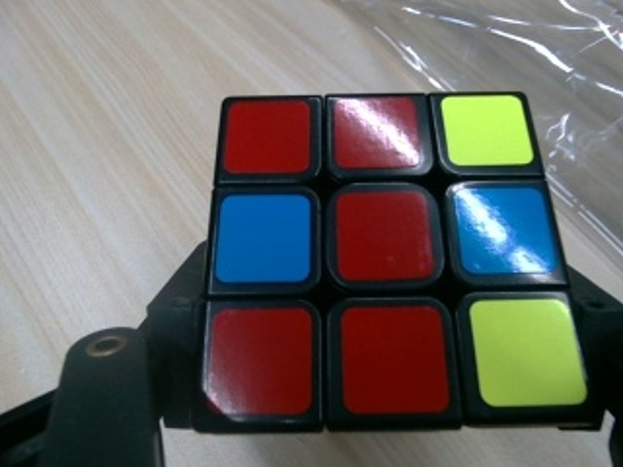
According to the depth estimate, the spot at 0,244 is 16.2 cm from the camera.
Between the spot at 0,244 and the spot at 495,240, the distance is 17.5 cm.
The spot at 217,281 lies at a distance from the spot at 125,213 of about 11.9 cm.
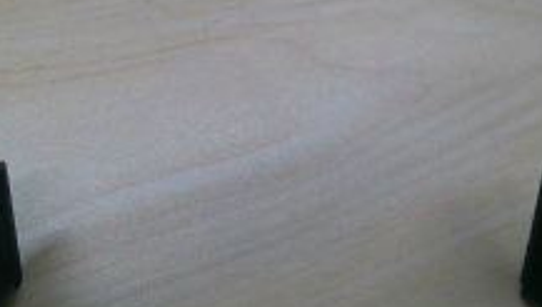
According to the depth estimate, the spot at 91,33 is 12.1 cm from the camera.
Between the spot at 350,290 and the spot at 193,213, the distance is 3.3 cm.
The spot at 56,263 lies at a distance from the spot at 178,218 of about 2.4 cm.
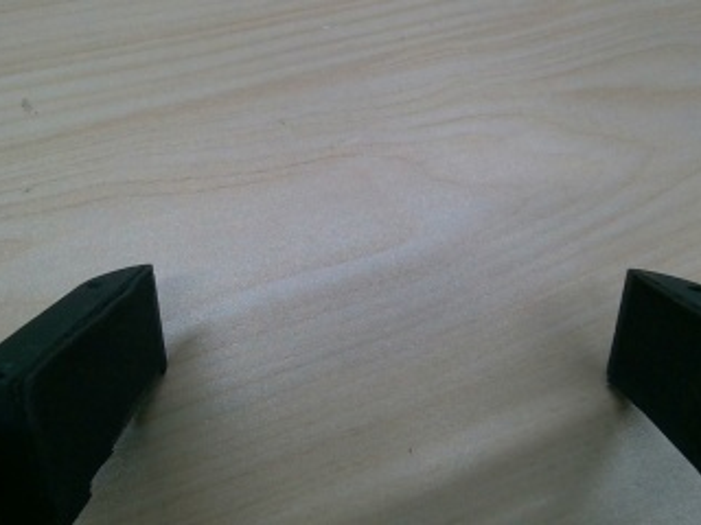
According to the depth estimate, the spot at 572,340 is 10.3 cm from the camera.
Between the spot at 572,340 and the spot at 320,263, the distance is 5.8 cm.
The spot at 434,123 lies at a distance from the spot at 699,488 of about 10.0 cm.
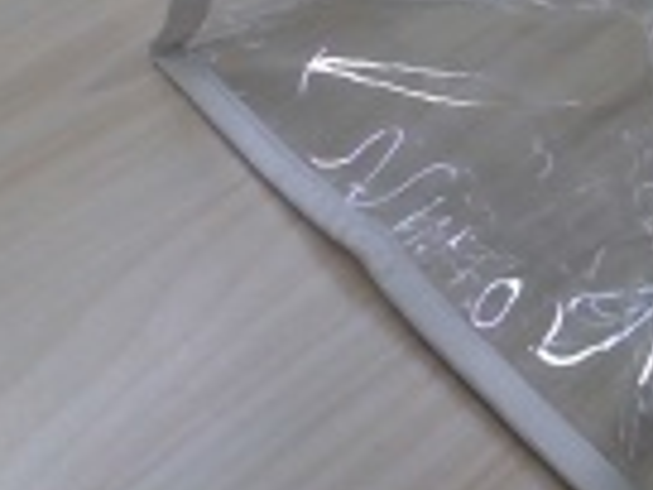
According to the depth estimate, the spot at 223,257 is 27.5 cm from the camera.
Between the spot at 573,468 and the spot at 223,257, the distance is 10.3 cm.
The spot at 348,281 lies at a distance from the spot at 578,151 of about 7.9 cm.
